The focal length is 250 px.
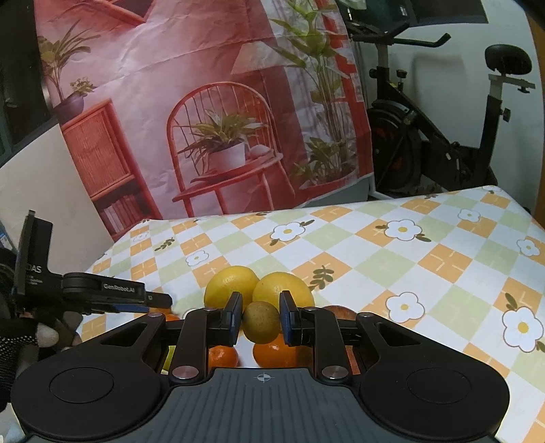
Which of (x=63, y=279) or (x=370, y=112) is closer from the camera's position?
(x=63, y=279)

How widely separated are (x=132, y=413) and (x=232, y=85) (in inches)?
38.32

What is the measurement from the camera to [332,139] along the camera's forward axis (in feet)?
3.453

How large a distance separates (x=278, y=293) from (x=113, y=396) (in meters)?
0.193

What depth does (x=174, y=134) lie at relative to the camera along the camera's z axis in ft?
2.626

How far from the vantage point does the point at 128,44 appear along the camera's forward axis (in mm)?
589

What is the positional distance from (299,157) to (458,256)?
87.2 centimetres

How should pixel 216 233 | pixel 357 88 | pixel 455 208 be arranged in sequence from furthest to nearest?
pixel 357 88 > pixel 216 233 > pixel 455 208

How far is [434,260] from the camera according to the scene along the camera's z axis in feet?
0.835

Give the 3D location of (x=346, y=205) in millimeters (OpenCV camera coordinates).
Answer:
(155, -59, 438)

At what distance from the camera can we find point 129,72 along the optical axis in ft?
2.092

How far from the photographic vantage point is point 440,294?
213mm

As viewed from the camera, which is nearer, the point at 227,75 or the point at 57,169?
the point at 227,75

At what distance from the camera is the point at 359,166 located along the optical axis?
116.3cm

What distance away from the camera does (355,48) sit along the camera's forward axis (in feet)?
3.173

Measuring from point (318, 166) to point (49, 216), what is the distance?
1329 millimetres

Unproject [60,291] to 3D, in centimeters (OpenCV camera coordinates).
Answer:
(-19.0, 5.0, 18.2)

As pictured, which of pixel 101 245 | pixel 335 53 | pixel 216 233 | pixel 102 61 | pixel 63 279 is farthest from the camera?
pixel 101 245

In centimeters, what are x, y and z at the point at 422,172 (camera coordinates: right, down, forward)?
(80.7, -33.2, 105.4)

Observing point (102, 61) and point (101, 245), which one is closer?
point (102, 61)

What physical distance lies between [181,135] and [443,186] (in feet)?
3.869

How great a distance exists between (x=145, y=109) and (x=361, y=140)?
96.6 cm

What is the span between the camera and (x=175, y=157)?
32.82 inches
